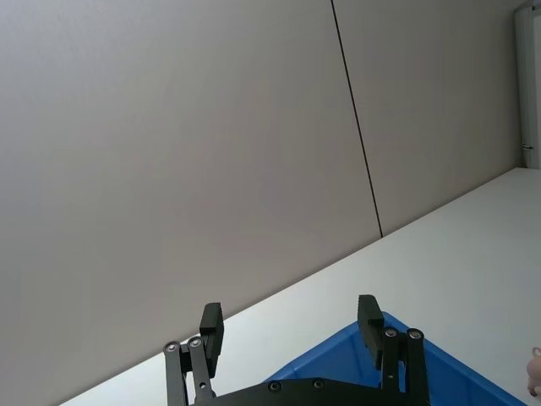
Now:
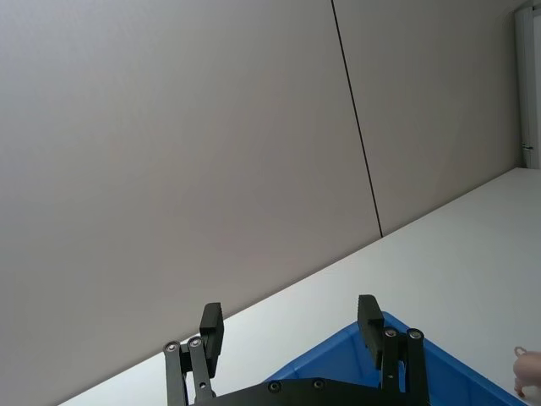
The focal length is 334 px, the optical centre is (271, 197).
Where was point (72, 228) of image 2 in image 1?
[73, 229]
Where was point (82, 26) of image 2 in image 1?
[83, 27]
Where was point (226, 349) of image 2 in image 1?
[227, 349]
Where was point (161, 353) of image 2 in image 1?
[162, 354]
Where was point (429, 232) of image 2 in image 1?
[429, 232]
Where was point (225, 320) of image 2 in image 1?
[225, 321]
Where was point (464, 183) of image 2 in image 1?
[464, 183]
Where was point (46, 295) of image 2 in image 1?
[47, 295]
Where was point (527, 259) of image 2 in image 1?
[527, 259]
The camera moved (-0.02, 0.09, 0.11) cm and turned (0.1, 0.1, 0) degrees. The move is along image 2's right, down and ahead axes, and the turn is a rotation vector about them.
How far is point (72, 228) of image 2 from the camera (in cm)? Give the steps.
In image 1: (73, 229)
Lens distortion: small
Corrected for the turn = (73, 229) rotated by (-0.1, -0.1, 0) degrees = (72, 230)
Disparity in y = 230 − 228 = 2 px, too small to triangulate
Estimated depth ≈ 45.6 cm
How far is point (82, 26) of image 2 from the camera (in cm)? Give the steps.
In image 1: (83, 27)
Lens distortion: small
Corrected for the turn = (83, 27) rotated by (-0.1, -0.1, 0) degrees = (82, 28)
Disparity in y = 28 − 26 = 2 px, too small to triangulate
Estimated depth ≈ 42.3 cm
